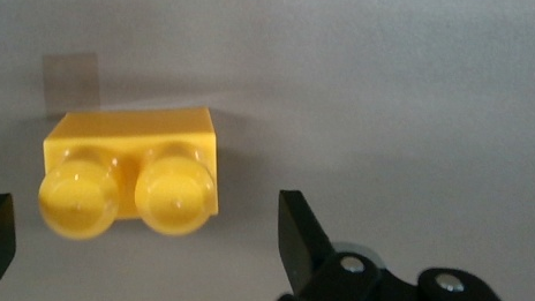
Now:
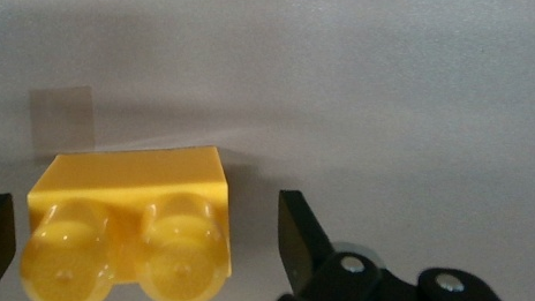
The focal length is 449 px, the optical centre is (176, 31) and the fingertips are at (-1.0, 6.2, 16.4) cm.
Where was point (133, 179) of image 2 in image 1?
[134, 130]
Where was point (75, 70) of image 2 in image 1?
[83, 39]
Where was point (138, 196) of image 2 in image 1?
[138, 144]
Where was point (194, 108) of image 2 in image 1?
[189, 75]
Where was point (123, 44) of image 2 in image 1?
[126, 16]
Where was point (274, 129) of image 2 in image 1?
[260, 93]
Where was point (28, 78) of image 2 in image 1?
[40, 46]
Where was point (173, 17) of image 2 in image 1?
out of view
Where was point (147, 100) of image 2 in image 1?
[146, 66]
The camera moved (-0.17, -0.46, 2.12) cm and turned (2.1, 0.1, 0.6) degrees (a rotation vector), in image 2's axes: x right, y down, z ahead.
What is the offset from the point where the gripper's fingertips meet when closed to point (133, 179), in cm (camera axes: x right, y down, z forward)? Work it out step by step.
Same point in image 1: (134, 130)
Lens distortion: small
Corrected for the turn = (134, 130) rotated by (-2.1, -0.1, -0.6) degrees = (134, 148)
Disparity in y = 148 - 179 = -31 px
Pixels from centre = 148 - 31 = 117 px
Depth = (focal length × move down - pixels from centre × move ahead) / disparity = (449 × (-0.46) - 117 × 2.12) / (-31) = (-206.54 - 248.04) / (-31) = -454.58 / (-31) = 14.7 cm
Right of the camera = (x - centre x) × depth / focal length = (133 - 176) × 14.7 / 449 = -1.4 cm
Down from the camera = (y - centre y) × depth / focal length = (179 - 31) × 14.7 / 449 = 4.8 cm
Offset = (right, down, depth) - fingertips = (-1.4, 4.8, 14.7) - (-1.0, 6.2, 16.4) = (-0.4, -1.4, -1.7) cm
If I closed now, would that point be between the fingertips? maybe
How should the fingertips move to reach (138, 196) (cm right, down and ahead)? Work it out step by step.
Same point in image 1: (138, 144)
Lens distortion: small
Corrected for the turn = (138, 144) rotated by (-2.1, -0.1, -0.6) degrees = (138, 162)
Disparity in y = 162 - 196 = -34 px
Pixels from centre = 162 - 31 = 131 px
Depth = (focal length × move down - pixels from centre × move ahead) / disparity = (449 × (-0.46) - 131 × 2.12) / (-34) = (-206.54 - 277.72) / (-34) = -484.26 / (-34) = 14.2 cm
Right of the camera = (x - centre x) × depth / focal length = (138 - 176) × 14.2 / 449 = -1.2 cm
Down from the camera = (y - centre y) × depth / focal length = (196 - 31) × 14.2 / 449 = 5.2 cm
Offset = (right, down, depth) - fingertips = (-1.2, 5.2, 14.2) - (-1.0, 6.2, 16.4) = (-0.2, -1.0, -2.2) cm
If I closed now, would that point be between the fingertips? maybe
